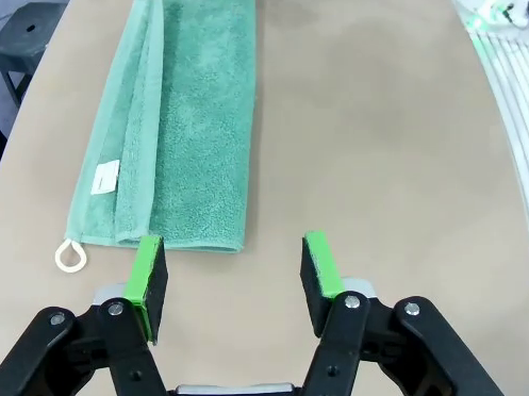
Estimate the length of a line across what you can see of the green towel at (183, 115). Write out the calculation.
Real size: about 17.0 cm
Opposite edges: (99, 108), (251, 121)
Size in pixels = sqrt((251 - 99)^2 + (121 - 108)^2) = 153 px
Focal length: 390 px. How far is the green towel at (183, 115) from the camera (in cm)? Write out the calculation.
Distance = focal length * real size / size in pixels = 390 * 17.0 / 153 = 43.3 cm
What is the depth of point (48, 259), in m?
0.330
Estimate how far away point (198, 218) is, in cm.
34.9
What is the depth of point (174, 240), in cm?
33.8
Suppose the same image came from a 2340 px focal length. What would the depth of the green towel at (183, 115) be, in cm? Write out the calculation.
Distance = focal length * real size / size in pixels = 2340 * 17.0 / 153 = 260.0 cm
